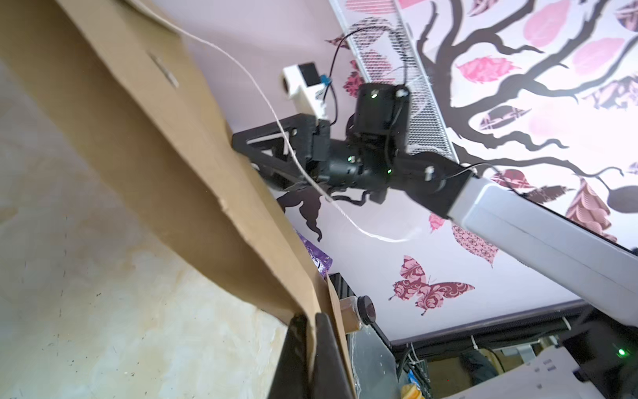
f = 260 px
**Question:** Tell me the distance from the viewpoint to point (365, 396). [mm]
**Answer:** approx. 551 mm

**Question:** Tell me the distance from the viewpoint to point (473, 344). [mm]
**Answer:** approx. 704 mm

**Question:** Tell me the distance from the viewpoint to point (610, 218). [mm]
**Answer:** approx. 518 mm

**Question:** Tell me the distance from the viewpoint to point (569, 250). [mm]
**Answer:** approx. 275 mm

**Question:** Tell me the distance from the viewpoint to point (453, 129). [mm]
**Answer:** approx. 475 mm

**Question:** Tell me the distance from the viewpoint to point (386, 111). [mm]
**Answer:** approx. 322 mm

